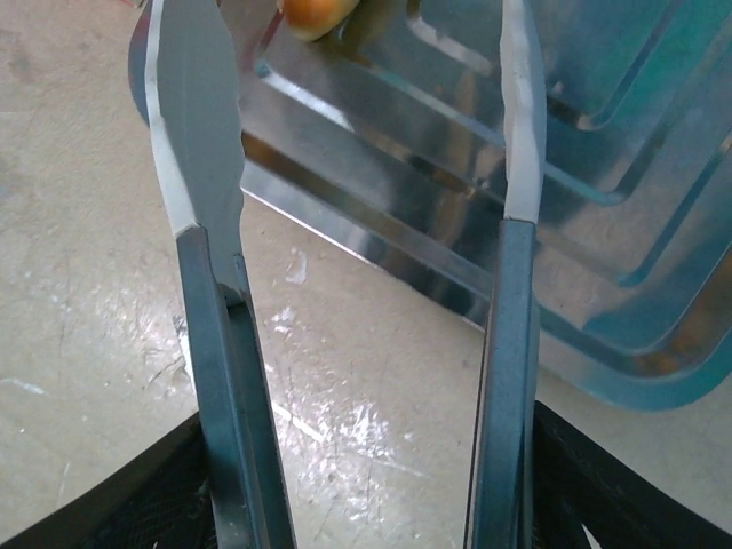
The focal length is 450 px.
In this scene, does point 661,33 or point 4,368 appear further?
point 4,368

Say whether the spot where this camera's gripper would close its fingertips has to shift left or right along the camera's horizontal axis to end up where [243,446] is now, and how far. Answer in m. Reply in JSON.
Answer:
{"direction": "left", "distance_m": 0.022}

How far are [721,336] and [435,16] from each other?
0.16 m

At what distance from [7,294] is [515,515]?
22.0 centimetres

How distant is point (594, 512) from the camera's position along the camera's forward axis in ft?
0.19

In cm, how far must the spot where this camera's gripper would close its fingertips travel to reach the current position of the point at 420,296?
9.0

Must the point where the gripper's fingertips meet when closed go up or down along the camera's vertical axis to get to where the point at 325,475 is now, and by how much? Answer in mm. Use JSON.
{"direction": "down", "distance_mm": 53}

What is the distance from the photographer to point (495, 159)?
0.17 metres

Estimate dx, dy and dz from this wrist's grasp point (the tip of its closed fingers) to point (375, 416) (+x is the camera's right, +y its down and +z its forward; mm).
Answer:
(2, 27, 90)

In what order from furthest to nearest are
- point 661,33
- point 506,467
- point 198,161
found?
point 661,33, point 198,161, point 506,467

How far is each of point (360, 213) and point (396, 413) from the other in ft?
0.27

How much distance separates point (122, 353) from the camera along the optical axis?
191 mm

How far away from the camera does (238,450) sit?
0.241ft

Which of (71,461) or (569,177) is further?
(71,461)

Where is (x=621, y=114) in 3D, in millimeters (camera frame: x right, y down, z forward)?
(98, -60, 170)

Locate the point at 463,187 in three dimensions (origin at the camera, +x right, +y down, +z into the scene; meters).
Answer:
(0.038, -0.033, 0.176)

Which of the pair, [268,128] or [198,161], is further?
[268,128]

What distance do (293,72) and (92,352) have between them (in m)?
0.15

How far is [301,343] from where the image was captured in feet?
0.61

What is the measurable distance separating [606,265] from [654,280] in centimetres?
1.9

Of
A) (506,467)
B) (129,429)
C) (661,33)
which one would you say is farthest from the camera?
(129,429)

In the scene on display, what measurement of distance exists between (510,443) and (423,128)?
134 mm

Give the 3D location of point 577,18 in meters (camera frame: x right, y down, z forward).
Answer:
(0.080, -0.097, 0.169)

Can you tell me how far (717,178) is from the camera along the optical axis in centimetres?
16.9

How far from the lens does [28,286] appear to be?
0.19 m

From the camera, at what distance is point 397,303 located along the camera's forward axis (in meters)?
0.18

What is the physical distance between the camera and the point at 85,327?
191 mm
